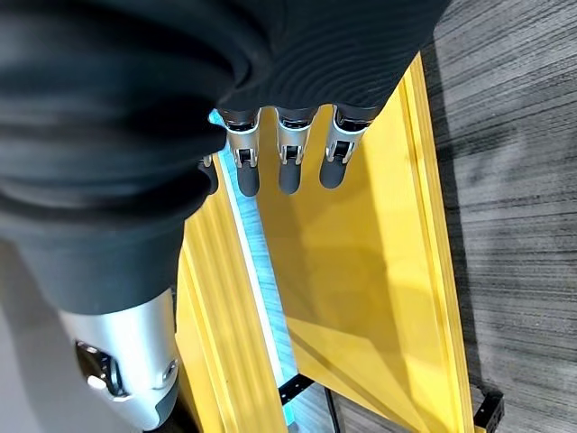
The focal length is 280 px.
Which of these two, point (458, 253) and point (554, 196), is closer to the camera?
point (554, 196)

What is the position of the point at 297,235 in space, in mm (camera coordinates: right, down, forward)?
(48, 12, 594)

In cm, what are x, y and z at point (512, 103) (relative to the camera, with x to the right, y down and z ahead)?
(33.0, -17.6, 39.3)

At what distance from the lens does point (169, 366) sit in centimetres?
7.8

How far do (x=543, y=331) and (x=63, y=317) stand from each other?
614mm

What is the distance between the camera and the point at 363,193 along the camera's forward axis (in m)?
0.432

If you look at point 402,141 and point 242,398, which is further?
point 402,141

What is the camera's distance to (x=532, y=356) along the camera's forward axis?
18.12 inches

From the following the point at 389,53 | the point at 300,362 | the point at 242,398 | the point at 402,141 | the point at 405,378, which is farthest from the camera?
the point at 300,362

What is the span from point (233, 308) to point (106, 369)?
0.432 feet

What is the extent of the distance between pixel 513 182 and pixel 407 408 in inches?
15.59

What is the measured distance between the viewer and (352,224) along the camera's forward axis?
0.466m

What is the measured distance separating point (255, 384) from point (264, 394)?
0.012m

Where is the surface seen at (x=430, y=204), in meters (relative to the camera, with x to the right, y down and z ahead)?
(0.196, -0.033, 0.360)

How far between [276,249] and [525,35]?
0.541 metres

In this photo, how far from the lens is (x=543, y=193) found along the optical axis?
0.395 meters

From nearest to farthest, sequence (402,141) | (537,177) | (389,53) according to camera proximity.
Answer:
(389,53) < (402,141) < (537,177)

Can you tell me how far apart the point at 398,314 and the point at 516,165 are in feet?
0.902

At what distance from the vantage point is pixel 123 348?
66 millimetres

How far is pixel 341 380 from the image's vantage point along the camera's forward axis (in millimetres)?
615

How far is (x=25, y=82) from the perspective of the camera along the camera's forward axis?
0.037 m

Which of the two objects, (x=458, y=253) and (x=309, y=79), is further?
(x=458, y=253)

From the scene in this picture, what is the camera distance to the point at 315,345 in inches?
26.03
